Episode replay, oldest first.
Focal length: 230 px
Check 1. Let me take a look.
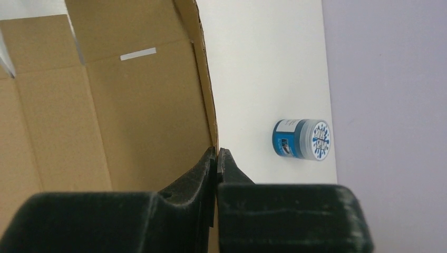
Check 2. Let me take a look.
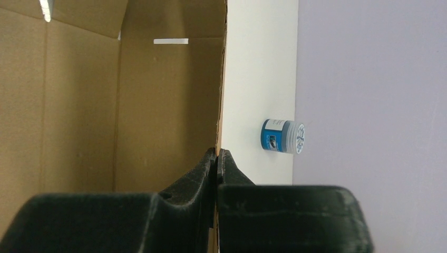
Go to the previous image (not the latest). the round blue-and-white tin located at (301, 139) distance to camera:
335 millimeters
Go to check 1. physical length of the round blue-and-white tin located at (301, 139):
90 millimeters
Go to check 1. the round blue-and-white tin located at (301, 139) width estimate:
60 millimeters
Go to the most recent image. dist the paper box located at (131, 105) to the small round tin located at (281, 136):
296 millimeters
